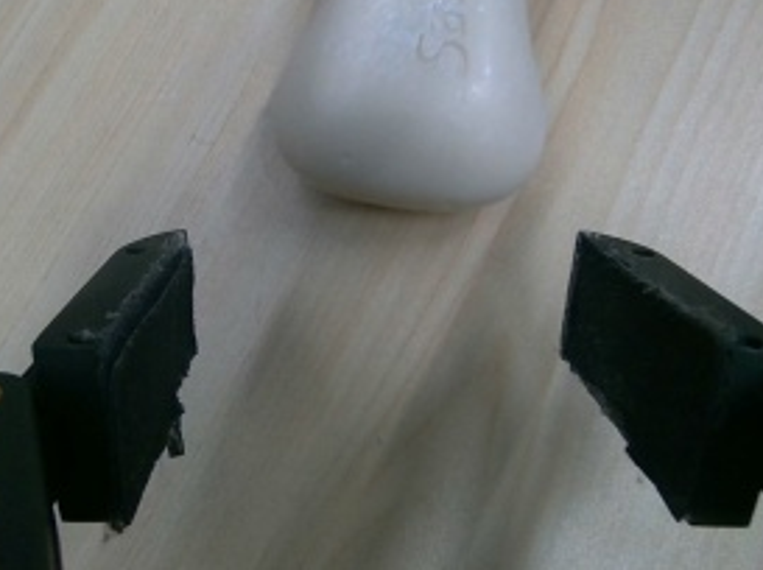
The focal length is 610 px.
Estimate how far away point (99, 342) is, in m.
0.067
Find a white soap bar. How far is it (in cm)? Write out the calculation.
Position in the image: (406, 101)
Opposite edges: (293, 49), (533, 55)
Span in pixels = √((533 − 293)² + (55 − 49)²) = 240 px
Actual span ≈ 4.5 cm
Distance = focal length × actual span ÷ span in pixels = 610 × 4.5 ÷ 240 = 11.4 cm
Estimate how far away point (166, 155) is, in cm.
14.1
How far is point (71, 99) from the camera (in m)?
0.147
